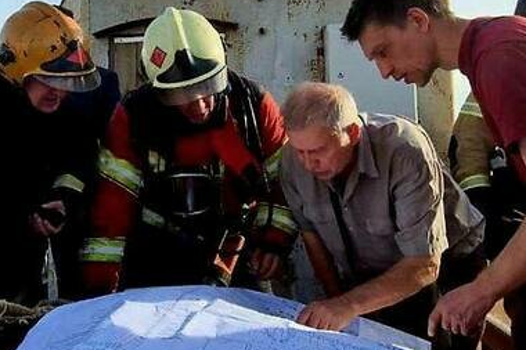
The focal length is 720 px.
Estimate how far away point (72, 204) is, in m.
1.759
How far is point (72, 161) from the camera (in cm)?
183.0
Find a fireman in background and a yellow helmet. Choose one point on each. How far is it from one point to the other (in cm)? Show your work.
Fireman in background: at (508, 212), depth ~ 218.3 cm
Yellow helmet: at (44, 50), depth ~ 170.4 cm
Offset in the image plane ~ 136.8 cm
Depth offset = 218.3 - 170.4 = 47.9 cm
Total distance = sqrt(offset in the image plane**2 + depth offset**2) = sqrt(136.8**2 + 47.9**2) = 144.9 cm
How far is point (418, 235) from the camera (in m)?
1.494
